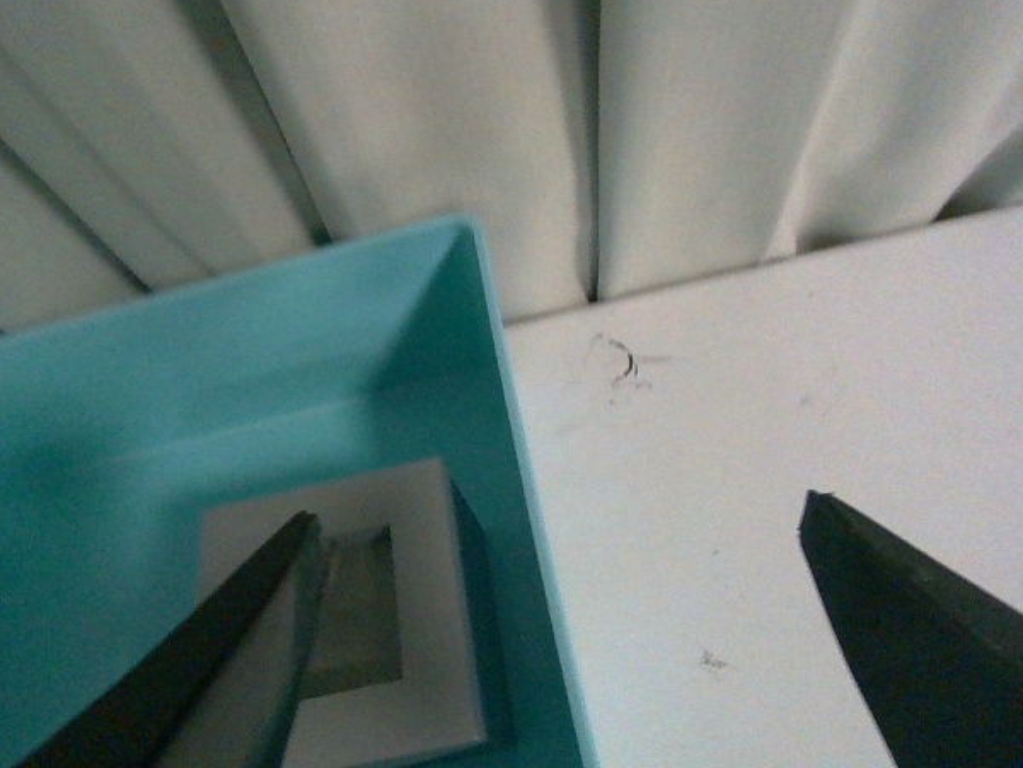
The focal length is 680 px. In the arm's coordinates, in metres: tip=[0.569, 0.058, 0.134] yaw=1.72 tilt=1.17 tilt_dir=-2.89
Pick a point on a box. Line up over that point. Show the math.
Box: pixel (89, 436)
Going straight down, the gripper lands at: (612, 730)
Error right in the picture: about -0.249 m
Error up in the picture: about 0.133 m
Picture right, in the arm's axes = (cos(yaw), sin(yaw)) = (cos(1.72), sin(1.72)) = (-0.149, 0.989)
Picture up, in the arm's axes = (-sin(yaw), cos(yaw)) = (-0.989, -0.149)
Move = error right * picture right + error up * picture up = -0.249 * (-0.149, 0.989) + 0.133 * (-0.989, -0.149) = (-0.094, -0.266) m
New position = tip + move = (0.569, 0.058) + (-0.094, -0.266) = (0.475, -0.208) m
Distance to move = sqrt((-0.094)^2 + (-0.266)^2) = 0.282 m
Lined up before moving (within 0.02 m)? 0.282 >= 0.02, so no
